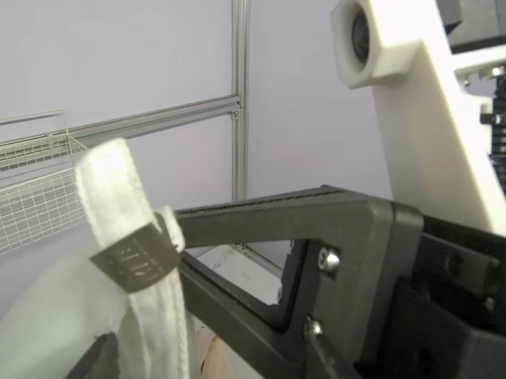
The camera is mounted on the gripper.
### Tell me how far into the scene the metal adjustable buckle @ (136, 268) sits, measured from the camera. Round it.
Around 9 cm.

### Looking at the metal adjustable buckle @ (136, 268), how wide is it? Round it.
That'd be about 2 cm.

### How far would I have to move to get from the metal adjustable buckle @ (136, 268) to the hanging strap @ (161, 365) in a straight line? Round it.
Estimated: 3 cm.

